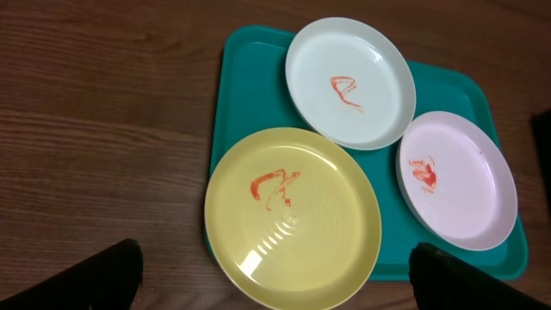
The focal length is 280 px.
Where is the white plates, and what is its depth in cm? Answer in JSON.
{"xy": [349, 82], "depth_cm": 37.5}
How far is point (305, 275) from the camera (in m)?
0.27
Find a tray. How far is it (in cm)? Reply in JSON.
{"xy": [257, 86], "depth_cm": 34.8}
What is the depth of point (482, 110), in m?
0.43
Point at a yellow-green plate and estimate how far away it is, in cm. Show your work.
Position in the image: (293, 214)
Edge pixels: (204, 218), (380, 218)
Apparent size = 380 - 204 = 176 px
True size: about 18.3 cm
Distance = focal length * true size / apparent size = 280 * 18.3 / 176 = 29.1 cm
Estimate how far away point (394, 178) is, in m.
0.36
